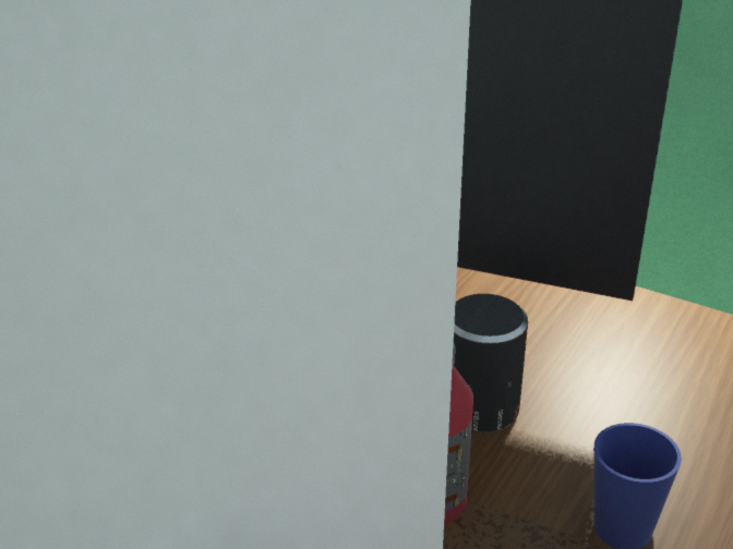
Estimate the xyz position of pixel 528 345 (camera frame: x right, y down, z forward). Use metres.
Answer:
(0.166, 0.073, 1.058)

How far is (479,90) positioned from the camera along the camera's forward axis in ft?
2.966

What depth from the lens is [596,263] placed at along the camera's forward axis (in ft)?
3.121

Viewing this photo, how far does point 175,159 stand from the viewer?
0.408 m

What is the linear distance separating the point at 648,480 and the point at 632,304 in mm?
375

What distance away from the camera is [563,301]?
112.5 centimetres

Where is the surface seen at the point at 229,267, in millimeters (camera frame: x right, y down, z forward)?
(-58, -3, 445)

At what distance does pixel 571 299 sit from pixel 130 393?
75.1 centimetres

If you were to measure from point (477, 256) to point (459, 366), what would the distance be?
13.1cm

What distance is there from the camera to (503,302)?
93.0 cm

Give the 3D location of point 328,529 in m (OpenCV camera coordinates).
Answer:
(-0.020, 0.138, 0.560)

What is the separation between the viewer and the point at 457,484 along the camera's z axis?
2.744 ft

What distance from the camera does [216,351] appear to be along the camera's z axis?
0.464 meters

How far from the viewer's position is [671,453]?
809mm

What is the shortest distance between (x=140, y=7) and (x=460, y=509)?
23.19 inches

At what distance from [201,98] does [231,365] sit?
0.428ft

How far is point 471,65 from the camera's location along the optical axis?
2.934 ft
